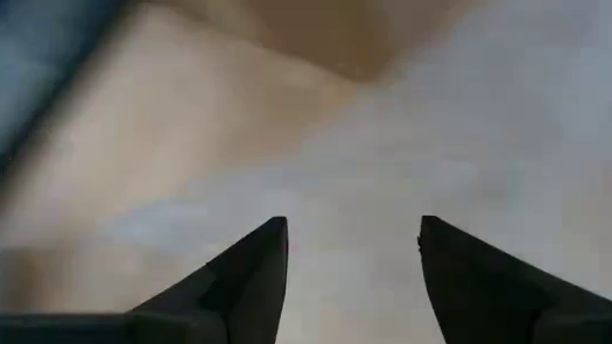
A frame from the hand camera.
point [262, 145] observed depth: 10.4 in
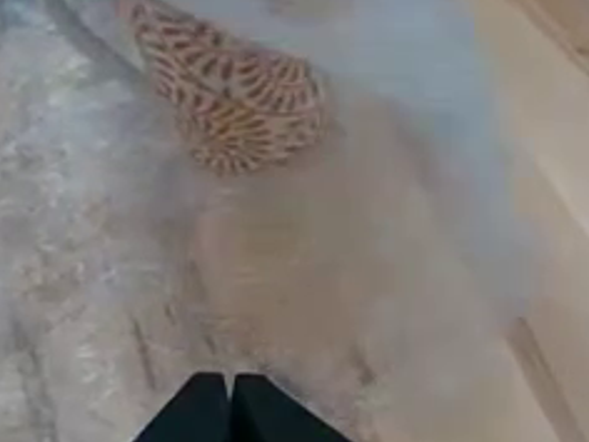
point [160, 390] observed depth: 10.9 in
